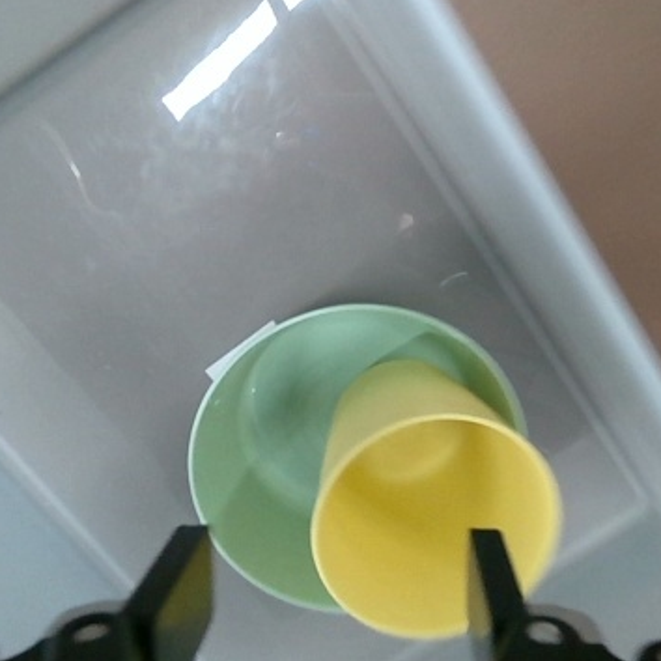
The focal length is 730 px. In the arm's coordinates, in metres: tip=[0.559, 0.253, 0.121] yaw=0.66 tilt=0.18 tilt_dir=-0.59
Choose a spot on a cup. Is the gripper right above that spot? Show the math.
Cup: pixel (422, 467)
Where the gripper would land: (339, 446)
Gap right in the image ≈ 0.032 m
Gap up in the image ≈ -0.044 m
Image right, in the arm's axes = (cos(yaw), sin(yaw)) = (cos(0.66), sin(0.66)) = (0.790, 0.613)
Image up, in the arm's axes = (-sin(yaw), cos(yaw)) = (-0.613, 0.790)
Move = gap right · image right + gap up · image up = 0.032 · (0.790, 0.613) + (-0.044) · (-0.613, 0.790) = (0.052, -0.015) m
New position = tip + move = (0.559, 0.253) + (0.052, -0.015) = (0.611, 0.238) m
Distance to move = √(0.052² + (-0.015)²) = 0.054 m
Lined up (within 0.02 m)? 0.054 ≥ 0.02, so no
